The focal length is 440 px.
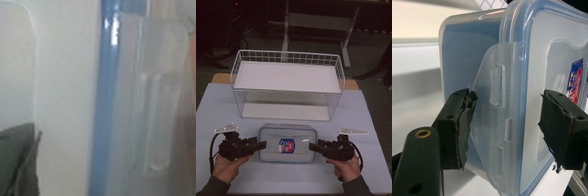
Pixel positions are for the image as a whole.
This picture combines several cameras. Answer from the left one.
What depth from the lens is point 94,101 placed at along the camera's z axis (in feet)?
0.27

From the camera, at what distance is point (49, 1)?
3.61 inches

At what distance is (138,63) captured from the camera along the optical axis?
0.08 metres

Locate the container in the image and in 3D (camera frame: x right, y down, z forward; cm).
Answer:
(1, 21), at (-2.6, -2.0, 11.7)

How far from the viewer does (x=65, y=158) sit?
0.09m

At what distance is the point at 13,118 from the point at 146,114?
0.05 meters

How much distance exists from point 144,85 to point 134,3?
1.5 cm

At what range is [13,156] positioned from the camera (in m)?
0.09

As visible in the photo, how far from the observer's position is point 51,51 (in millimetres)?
93

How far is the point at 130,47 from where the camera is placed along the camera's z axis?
0.08 m

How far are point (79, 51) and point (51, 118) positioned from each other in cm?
1.8

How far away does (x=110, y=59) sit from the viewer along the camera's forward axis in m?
0.08

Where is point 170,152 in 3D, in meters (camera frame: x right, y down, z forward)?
(0.015, 0.011, 0.089)

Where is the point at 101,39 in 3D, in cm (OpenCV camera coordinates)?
(0.1, -1.0, 8.0)
